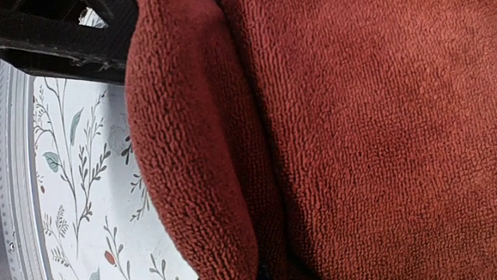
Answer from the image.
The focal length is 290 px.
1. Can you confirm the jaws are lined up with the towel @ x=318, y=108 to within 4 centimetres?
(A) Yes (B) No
(B) No
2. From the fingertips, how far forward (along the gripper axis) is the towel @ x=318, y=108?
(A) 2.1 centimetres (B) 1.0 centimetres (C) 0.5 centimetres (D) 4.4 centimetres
(A) 2.1 centimetres
